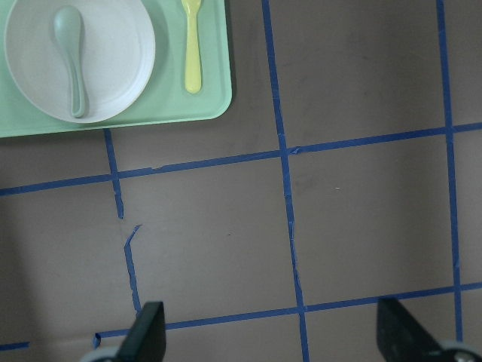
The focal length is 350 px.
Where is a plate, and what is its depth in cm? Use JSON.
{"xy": [117, 53], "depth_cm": 47.8}
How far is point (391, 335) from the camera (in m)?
0.132
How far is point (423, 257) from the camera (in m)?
0.526
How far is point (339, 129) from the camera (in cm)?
49.8
